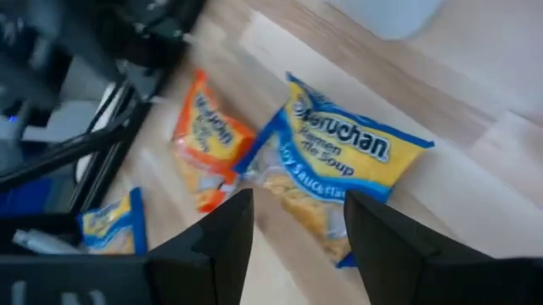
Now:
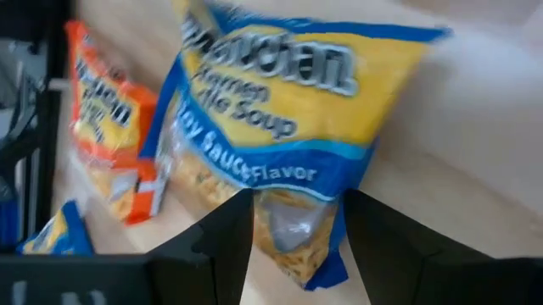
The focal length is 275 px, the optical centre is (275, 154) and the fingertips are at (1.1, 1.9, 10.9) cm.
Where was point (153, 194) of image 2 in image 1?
[226, 194]
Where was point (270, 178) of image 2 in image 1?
[334, 196]
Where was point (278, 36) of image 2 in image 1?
[352, 124]
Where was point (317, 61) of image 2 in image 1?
[371, 142]
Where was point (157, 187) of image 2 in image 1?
[230, 190]
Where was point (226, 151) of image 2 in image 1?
[309, 176]
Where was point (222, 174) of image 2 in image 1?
[304, 189]
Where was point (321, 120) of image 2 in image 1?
[368, 171]
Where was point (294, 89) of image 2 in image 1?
[356, 152]
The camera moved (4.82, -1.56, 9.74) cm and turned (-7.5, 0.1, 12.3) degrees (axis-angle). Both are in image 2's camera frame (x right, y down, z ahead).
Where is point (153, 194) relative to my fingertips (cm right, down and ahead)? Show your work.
In image 1: (226, 194)
Lens distortion: small
With the camera's turn undone = (226, 194) rotated by (7.5, -0.1, -12.3) degrees = (232, 167)
Shift in x = 232 − 153 = 79 px
Pixels from centre = 232 − 275 = -43 px
Depth = (focal length × move right − pixels from centre × move ahead) / shift = (275 × 4.82 − (-43) × 9.74) / 79 = (1325.5 − (-418.82)) / 79 = 1744.32 / 79 = 22.1 cm
Right of the camera = (x − centre x) × depth / focal length = (153 − 275) × 22.1 / 275 = -9.8 cm
Down from the camera = (y − centre y) × depth / focal length = (194 − 154) × 22.1 / 275 = 3.2 cm
Offset = (right, down, depth) − fingertips = (-9.8, 3.2, 22.1) − (1.1, 1.9, 10.9) = (-10.9, 1.3, 11.2) cm
Is that point where the fingertips would close? no
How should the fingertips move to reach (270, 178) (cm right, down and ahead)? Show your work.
In image 1: (334, 196)
Lens distortion: small
With the camera's turn undone = (334, 196) rotated by (7.5, -0.1, -12.3) degrees = (337, 147)
Shift in x = 337 − 270 = 67 px
Pixels from centre = 337 − 275 = 62 px
Depth = (focal length × move right − pixels from centre × move ahead) / shift = (275 × 4.82 − 62 × 9.74) / 67 = (1325.5 − 603.88) / 67 = 721.62 / 67 = 10.8 cm
Right of the camera = (x − centre x) × depth / focal length = (270 − 275) × 10.8 / 275 = -0.2 cm
Down from the camera = (y − centre y) × depth / focal length = (178 − 154) × 10.8 / 275 = 0.9 cm
Offset = (right, down, depth) − fingertips = (-0.2, 0.9, 10.8) − (1.1, 1.9, 10.9) = (-1.3, -1.0, -0.1) cm
Is that point where the fingertips would close? yes
